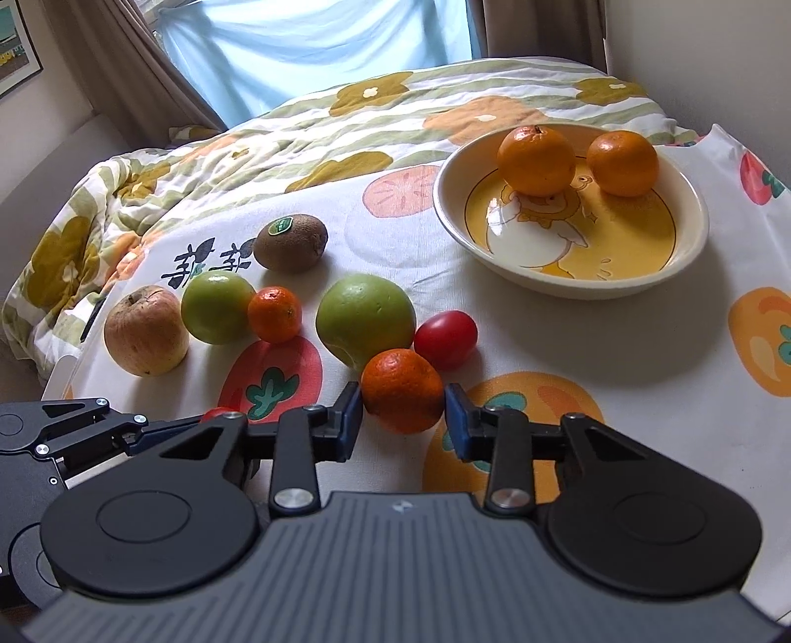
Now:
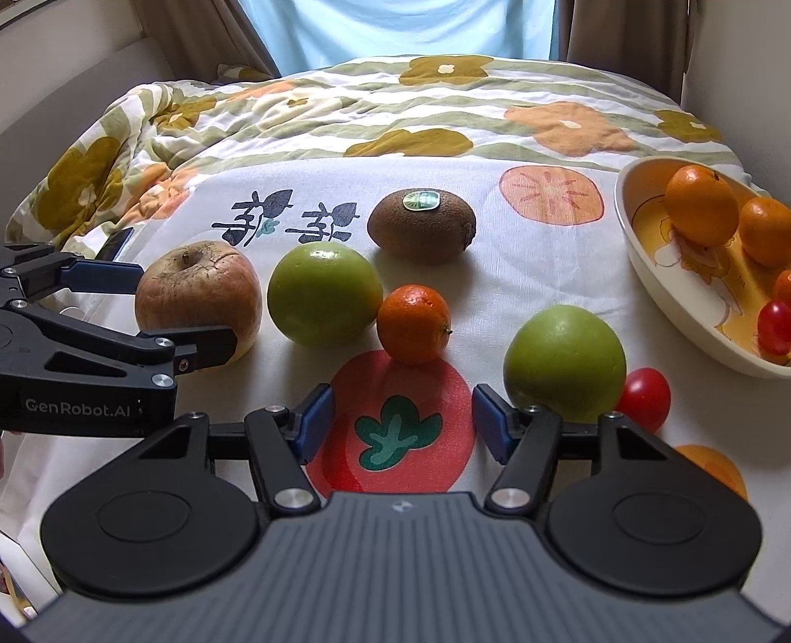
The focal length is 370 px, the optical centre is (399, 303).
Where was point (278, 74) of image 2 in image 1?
[224, 127]
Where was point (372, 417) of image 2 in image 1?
[256, 385]
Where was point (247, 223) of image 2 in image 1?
[184, 270]
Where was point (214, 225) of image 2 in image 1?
[162, 276]
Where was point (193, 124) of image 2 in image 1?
[153, 191]
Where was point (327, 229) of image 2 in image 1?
[235, 262]
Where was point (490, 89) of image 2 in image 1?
[410, 102]
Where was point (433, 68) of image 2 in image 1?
[359, 94]
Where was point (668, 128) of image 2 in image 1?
[586, 97]
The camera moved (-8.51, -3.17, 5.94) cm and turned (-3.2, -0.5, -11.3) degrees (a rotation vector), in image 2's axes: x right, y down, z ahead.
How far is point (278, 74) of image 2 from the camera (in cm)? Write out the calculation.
Same point in image 1: (224, 127)
Lens distortion: too large to triangulate
Depth: about 136.0 cm
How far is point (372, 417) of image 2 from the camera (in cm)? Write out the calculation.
Same point in image 1: (256, 385)
Lens distortion: too large to triangulate
Depth: about 16.5 cm
